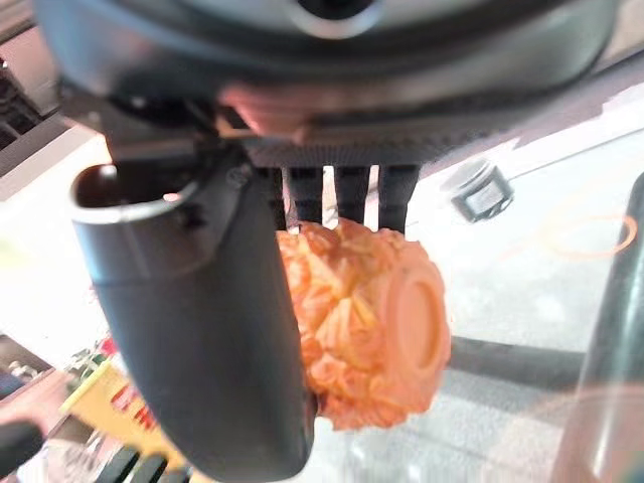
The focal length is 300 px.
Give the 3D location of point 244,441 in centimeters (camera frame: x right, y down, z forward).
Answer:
(-1.7, 4.1, 6.5)

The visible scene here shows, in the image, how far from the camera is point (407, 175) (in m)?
0.105

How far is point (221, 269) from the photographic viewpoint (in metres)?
0.051

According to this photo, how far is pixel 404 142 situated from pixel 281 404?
2.44 inches

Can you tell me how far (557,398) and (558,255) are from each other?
84 mm

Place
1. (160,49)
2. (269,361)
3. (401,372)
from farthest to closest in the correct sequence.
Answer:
(401,372)
(269,361)
(160,49)

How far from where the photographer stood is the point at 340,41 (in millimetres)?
41

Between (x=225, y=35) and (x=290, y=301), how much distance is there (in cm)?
4.9

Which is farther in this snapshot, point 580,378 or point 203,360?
point 580,378

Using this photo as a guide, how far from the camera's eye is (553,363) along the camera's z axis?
0.136 metres

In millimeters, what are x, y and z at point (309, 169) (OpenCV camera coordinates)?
(-5, -30, 110)

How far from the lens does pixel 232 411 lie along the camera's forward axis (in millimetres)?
60

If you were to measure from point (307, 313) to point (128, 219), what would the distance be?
56 millimetres

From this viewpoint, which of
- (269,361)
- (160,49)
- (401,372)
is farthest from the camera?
(401,372)

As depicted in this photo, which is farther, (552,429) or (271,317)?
(552,429)

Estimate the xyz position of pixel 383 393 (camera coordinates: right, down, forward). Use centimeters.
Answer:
(1.8, 4.2, 8.8)

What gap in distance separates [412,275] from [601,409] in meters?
0.084

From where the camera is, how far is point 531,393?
13.5 centimetres

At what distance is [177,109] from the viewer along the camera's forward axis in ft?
0.154

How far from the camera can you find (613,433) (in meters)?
0.096

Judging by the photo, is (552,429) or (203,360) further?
(552,429)

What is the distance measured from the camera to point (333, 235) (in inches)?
4.01
